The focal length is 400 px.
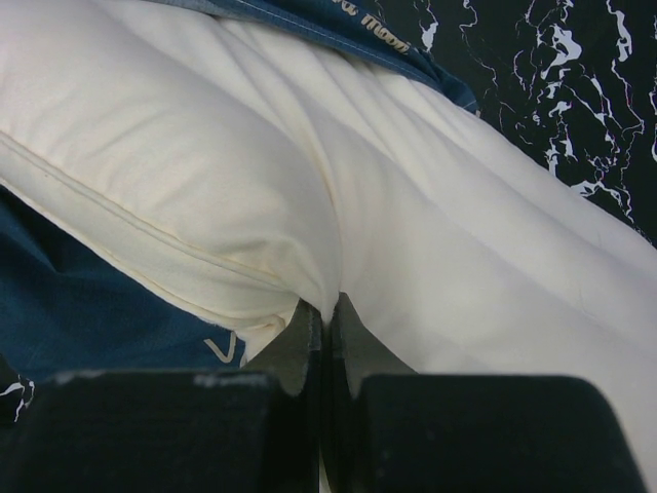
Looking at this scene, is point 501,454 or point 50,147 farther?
point 50,147

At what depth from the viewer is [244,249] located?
0.14 metres

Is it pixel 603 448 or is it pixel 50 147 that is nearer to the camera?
pixel 603 448

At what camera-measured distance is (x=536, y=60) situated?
36.3cm

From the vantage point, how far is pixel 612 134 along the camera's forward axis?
1.142 feet

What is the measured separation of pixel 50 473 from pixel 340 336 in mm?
75

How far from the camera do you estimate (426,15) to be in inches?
14.78

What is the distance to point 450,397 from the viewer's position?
0.108ft

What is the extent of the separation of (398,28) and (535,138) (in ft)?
0.53

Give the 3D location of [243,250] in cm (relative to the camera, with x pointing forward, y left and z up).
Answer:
(13.9, 3.1, 0.0)

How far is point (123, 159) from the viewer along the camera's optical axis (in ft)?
0.48

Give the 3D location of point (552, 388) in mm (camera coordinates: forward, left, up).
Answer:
(33, -18, -12)

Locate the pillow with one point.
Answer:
(411,236)

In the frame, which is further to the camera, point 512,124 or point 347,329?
point 512,124

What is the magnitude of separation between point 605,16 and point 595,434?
18.51 inches

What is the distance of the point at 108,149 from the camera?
0.477 feet

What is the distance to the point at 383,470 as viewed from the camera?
3.0 centimetres
